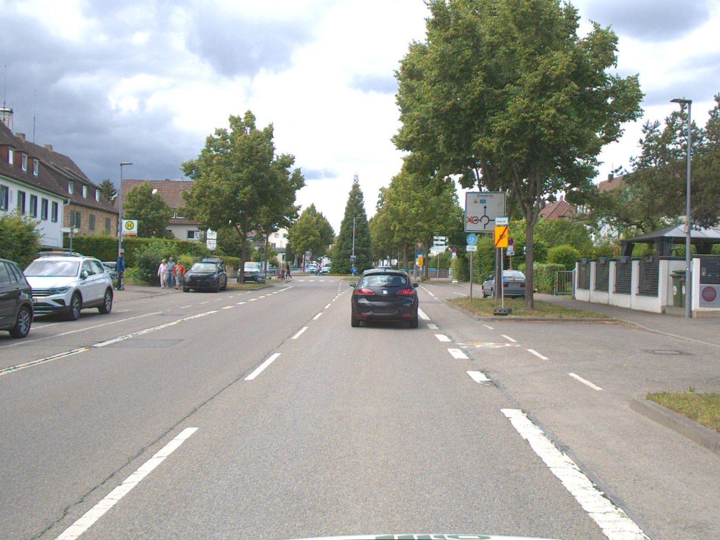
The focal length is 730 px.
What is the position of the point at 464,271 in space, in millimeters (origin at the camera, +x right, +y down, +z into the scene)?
(9695, 120, 66897)

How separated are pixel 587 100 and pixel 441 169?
7.48 meters

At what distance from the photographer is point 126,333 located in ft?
53.4

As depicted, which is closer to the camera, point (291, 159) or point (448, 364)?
point (448, 364)

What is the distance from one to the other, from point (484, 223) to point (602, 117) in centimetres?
692

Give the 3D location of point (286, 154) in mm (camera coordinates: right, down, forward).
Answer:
(-5042, -7562, 50070)

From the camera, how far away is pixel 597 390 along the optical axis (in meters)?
9.22

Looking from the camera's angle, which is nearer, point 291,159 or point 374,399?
point 374,399

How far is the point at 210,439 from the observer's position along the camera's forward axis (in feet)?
21.1

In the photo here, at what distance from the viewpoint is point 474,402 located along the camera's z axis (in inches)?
323

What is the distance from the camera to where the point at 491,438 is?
651cm

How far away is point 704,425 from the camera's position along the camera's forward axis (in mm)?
6475

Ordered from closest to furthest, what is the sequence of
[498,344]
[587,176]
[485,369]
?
1. [485,369]
2. [498,344]
3. [587,176]

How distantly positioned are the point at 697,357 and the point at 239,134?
4040cm

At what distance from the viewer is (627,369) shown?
11.0 m

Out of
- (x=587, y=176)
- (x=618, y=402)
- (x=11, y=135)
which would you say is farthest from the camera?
(x=11, y=135)

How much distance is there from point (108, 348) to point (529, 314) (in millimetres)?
12848

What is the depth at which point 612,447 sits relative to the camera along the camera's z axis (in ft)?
20.4

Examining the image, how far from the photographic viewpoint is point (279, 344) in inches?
562

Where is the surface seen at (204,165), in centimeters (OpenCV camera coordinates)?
(-1036, -668, 4912)

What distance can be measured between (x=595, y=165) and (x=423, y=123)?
9.67 m

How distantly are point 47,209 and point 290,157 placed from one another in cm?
1840

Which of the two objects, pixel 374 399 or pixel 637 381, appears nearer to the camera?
pixel 374 399
